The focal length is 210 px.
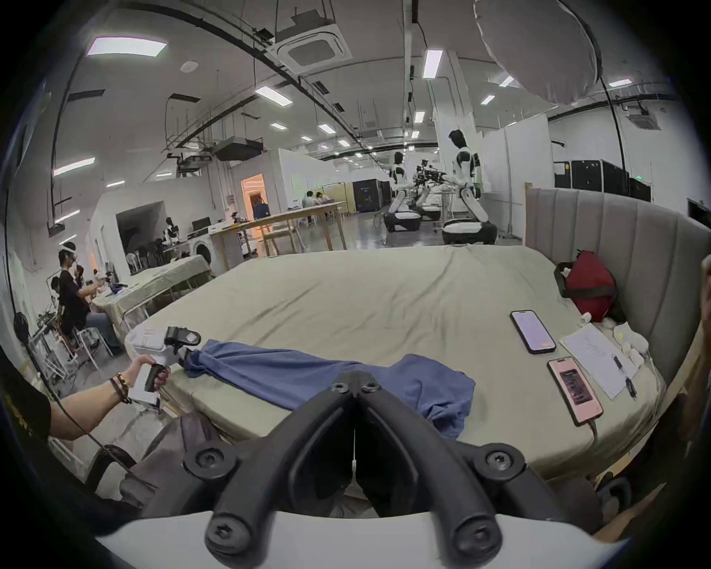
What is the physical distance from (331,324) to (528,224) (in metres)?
1.175

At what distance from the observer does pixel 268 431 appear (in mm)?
285

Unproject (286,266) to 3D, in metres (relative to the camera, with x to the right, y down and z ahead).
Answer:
(-0.410, -0.111, 1.201)

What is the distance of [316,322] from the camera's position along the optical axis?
0.596 m

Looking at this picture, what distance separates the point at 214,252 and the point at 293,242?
1279mm

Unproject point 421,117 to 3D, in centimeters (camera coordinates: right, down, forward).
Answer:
(221.9, -559.0, 534.9)

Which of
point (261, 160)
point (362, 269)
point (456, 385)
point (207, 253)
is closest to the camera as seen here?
point (456, 385)

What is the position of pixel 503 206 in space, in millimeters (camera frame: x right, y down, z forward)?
(2451, -1289, 2764)

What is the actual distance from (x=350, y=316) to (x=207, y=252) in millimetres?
2881

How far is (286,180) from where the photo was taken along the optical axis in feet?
21.628

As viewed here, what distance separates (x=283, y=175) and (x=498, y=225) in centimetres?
664.2

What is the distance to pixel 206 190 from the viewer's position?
6.187 meters

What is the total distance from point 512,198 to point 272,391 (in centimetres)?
364.0

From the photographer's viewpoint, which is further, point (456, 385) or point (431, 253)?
point (431, 253)

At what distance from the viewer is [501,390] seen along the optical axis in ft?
0.946

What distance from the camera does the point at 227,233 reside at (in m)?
2.405

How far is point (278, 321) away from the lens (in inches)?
24.67

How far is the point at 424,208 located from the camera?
14.880 feet

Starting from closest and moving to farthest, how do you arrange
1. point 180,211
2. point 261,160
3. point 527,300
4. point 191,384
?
point 191,384, point 527,300, point 180,211, point 261,160

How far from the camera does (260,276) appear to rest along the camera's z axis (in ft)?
3.624

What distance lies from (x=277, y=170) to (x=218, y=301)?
713.4 centimetres

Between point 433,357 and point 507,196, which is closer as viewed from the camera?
point 433,357

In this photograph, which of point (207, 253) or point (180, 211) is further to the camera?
point (180, 211)
